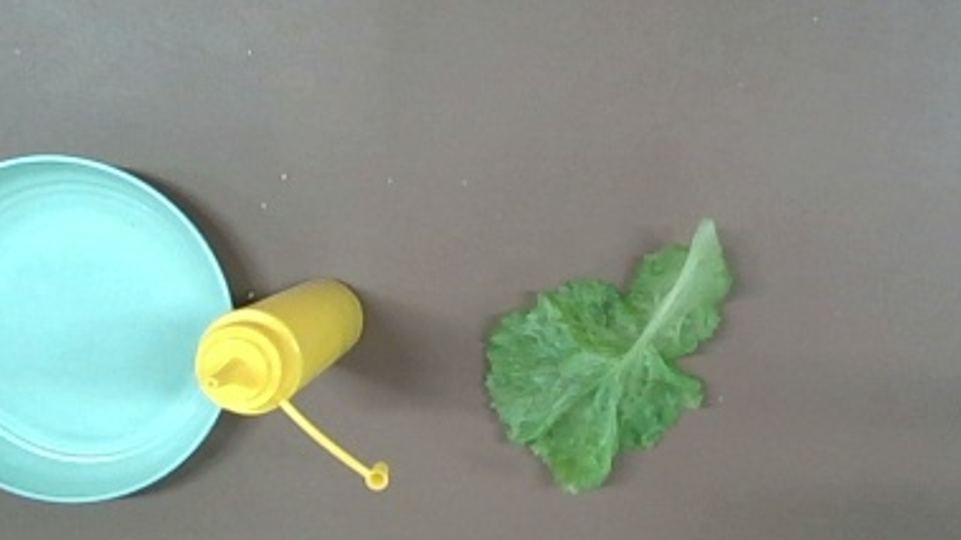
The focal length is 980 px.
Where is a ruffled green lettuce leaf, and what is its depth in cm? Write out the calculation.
Pixel: (612, 366)
Edge pixels: (500, 420), (721, 324)
Size in pixels = √((721 − 500)² + (420 − 324)²) = 241 px
Real size ≈ 13.9 cm
Distance from the camera = focal length × real size / size in pixels = 980 × 13.9 / 241 = 56.5 cm
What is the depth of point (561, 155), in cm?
56.1
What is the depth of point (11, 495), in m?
0.588
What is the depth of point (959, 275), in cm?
56.9
